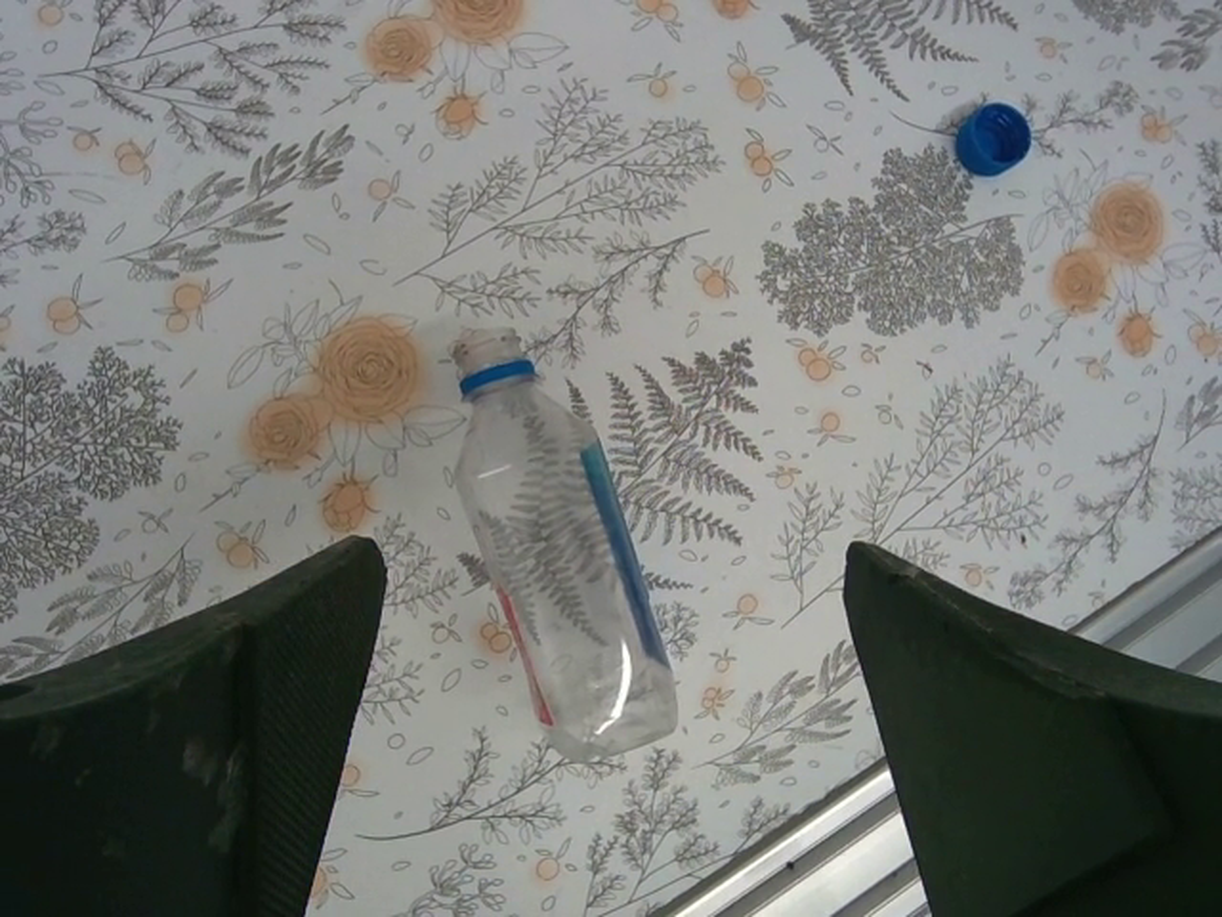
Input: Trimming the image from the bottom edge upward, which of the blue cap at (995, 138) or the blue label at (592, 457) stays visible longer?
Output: the blue cap
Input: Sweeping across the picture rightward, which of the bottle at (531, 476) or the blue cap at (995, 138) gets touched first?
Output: the bottle
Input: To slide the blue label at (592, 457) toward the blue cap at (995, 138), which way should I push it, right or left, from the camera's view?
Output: right
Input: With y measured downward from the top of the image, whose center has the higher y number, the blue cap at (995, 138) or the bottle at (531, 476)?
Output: the bottle
